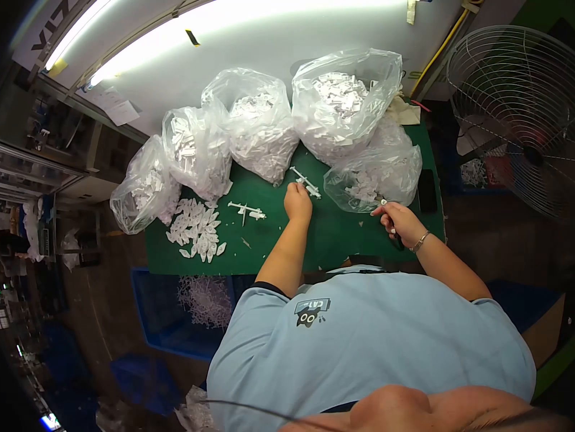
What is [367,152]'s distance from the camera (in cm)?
55.4

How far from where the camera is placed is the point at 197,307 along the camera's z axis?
58.76 inches

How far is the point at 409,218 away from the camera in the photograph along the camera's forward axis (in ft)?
1.35

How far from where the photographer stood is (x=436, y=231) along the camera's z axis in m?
0.62

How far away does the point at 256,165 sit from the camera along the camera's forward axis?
0.69 metres

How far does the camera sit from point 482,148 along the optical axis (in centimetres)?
63.9

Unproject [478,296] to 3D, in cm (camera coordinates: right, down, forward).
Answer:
(36.7, 16.2, 28.8)

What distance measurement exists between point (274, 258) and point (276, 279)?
0.189 ft

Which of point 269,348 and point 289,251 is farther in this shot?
point 289,251

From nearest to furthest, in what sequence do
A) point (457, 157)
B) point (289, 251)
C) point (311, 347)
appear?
point (311, 347)
point (289, 251)
point (457, 157)

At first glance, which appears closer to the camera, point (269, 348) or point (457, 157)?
point (269, 348)

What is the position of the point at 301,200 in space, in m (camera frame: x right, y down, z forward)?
(0.036, -0.040, 0.573)

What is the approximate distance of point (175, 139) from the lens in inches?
24.45

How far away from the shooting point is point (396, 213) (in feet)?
1.40

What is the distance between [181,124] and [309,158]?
17.44 inches

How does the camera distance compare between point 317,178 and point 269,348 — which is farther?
point 317,178

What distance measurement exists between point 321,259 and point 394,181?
33.7 centimetres

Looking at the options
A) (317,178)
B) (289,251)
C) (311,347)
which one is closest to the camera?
(311,347)

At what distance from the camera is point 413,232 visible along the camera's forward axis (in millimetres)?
397

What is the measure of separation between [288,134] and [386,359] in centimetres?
62.7

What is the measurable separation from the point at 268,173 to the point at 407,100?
1.976 feet

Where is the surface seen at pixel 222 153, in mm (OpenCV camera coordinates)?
(-211, -196, 664)

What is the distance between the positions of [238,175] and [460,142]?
1.38m
